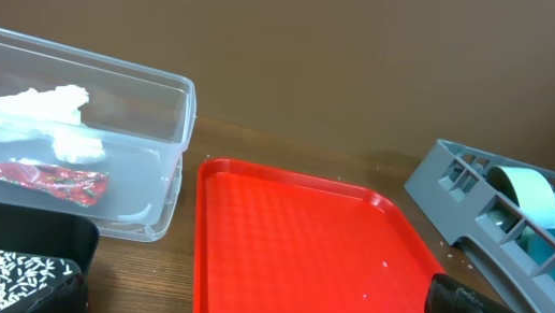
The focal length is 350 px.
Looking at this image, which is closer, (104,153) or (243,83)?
(104,153)

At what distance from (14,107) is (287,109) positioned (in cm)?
39.9

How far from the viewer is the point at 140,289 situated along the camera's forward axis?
0.27 m

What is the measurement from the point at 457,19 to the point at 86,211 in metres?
0.61

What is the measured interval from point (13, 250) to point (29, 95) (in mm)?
208

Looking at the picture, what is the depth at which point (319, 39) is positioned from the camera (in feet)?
1.87

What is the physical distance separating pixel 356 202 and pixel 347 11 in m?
0.30

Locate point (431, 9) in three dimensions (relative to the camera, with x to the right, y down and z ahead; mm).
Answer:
(243, -234, 572)

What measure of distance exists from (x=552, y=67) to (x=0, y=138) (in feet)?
2.71

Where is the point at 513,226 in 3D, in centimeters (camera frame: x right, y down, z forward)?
(29.6, 8.8, 44.6)

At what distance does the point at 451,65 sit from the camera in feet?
2.05

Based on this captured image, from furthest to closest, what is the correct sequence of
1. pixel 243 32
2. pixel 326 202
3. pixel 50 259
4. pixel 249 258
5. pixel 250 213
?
pixel 243 32
pixel 326 202
pixel 250 213
pixel 249 258
pixel 50 259

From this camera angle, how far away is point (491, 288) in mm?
451

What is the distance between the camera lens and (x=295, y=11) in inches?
21.47

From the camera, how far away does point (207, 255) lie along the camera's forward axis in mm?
331

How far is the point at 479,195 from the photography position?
492 mm

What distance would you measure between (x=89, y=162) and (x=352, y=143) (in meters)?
0.50

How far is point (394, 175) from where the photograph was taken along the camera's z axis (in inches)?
26.51

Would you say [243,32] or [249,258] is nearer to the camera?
[249,258]

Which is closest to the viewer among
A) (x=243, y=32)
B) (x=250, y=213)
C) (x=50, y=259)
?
(x=50, y=259)

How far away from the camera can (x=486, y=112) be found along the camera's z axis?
0.68 meters

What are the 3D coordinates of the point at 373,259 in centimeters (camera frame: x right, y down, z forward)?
(11.2, 12.2, 41.4)

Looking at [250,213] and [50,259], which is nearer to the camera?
[50,259]
